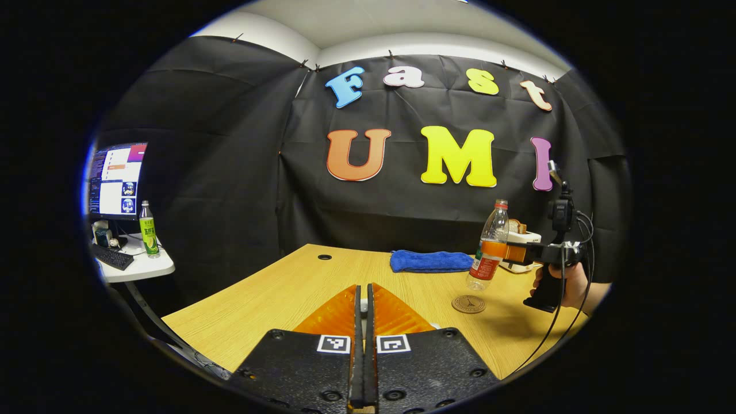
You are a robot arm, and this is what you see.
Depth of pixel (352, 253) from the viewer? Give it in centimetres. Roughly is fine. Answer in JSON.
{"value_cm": 73}
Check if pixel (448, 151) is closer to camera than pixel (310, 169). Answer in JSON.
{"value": true}
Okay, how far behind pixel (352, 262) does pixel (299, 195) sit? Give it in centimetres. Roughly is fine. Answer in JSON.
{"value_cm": 26}
